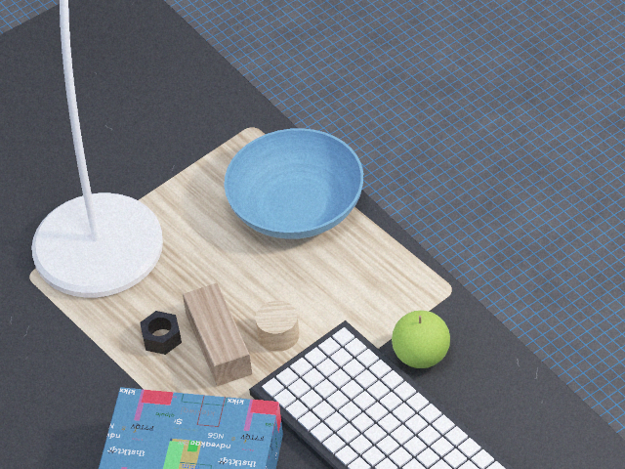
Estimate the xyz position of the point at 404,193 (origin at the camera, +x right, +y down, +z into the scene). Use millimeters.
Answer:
(140, -61, 3223)

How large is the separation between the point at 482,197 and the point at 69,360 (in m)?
1.13

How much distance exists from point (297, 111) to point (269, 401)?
130.3cm

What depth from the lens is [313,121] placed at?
131.23 inches

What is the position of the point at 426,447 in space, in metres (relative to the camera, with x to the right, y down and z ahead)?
(0.112, 0.211, 2.100)

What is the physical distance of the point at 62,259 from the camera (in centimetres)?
228.5

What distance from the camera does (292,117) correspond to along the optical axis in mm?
3342

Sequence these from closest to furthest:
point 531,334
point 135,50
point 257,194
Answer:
point 257,194
point 135,50
point 531,334

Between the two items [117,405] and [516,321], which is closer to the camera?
[117,405]

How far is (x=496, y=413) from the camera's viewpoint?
2.14 meters

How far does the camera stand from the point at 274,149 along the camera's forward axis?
7.745 feet

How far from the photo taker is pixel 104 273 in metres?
2.27

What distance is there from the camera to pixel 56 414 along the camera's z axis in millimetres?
2174

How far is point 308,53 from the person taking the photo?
343.3 centimetres

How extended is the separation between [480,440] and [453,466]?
4.3cm

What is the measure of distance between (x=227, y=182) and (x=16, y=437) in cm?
36.7

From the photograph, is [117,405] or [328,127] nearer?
[117,405]
